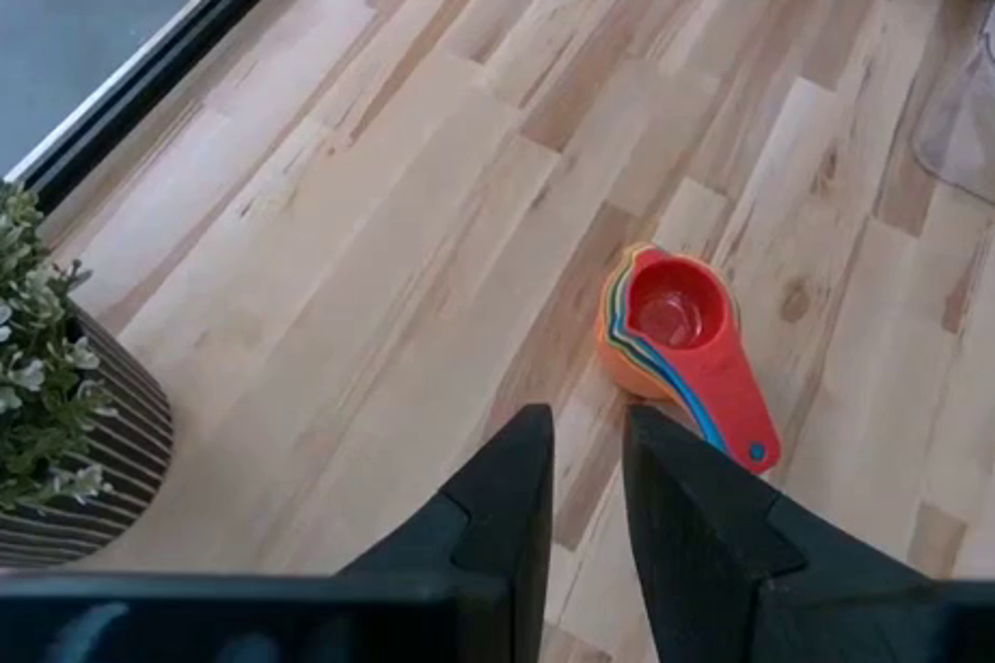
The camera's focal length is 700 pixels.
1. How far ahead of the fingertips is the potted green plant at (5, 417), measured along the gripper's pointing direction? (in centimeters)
about 12.8cm
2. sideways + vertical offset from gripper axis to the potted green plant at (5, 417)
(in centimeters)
20.3cm left and 6.6cm down
